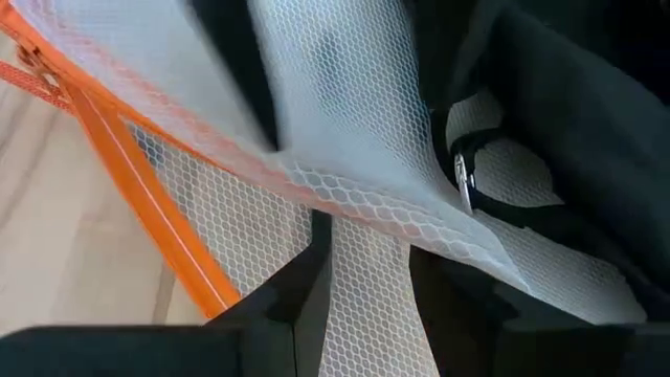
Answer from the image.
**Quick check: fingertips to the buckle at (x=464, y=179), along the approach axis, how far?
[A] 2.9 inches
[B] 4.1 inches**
A

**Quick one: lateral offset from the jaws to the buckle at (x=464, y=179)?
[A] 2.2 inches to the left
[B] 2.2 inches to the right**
B

